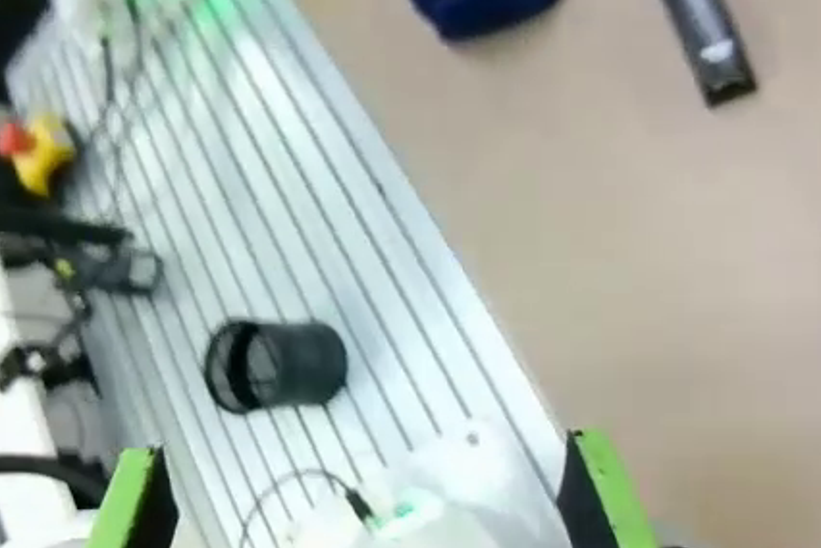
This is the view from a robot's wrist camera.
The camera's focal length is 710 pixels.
**Is the black cylinder at column 272, row 361 too big across to fit between gripper fingers set to 32 mm?
[a] Yes
[b] No**
a

**Which direction must the black cylinder at column 272, row 361 be moved, horizontally, to be centred in the photograph?
[a] left
[b] right**
b

